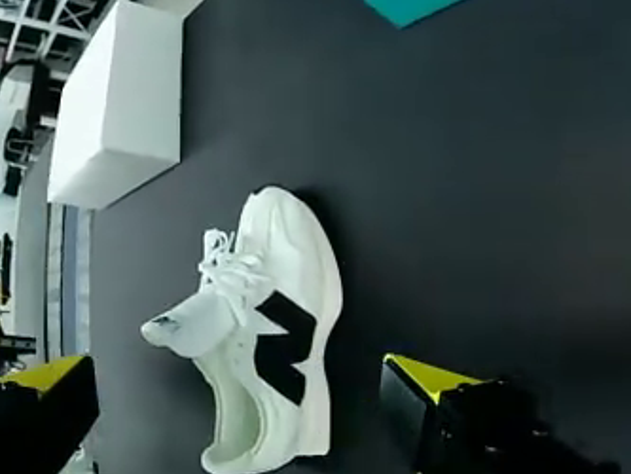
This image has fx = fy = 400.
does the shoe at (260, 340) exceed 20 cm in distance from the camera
yes
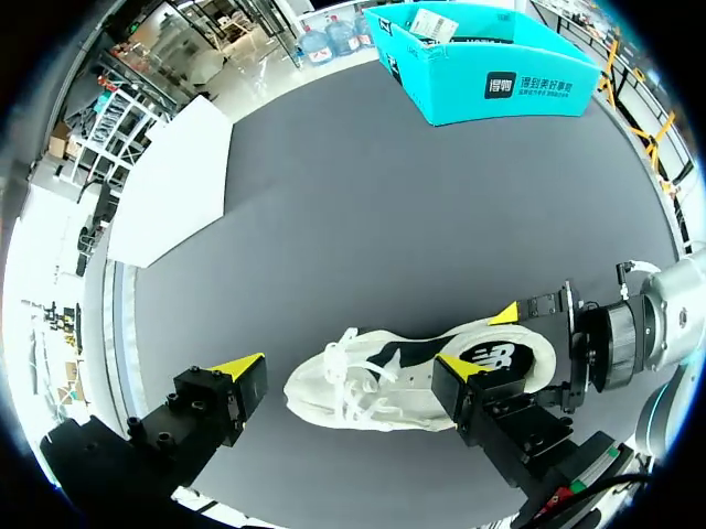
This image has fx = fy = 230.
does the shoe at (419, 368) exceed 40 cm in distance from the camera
no
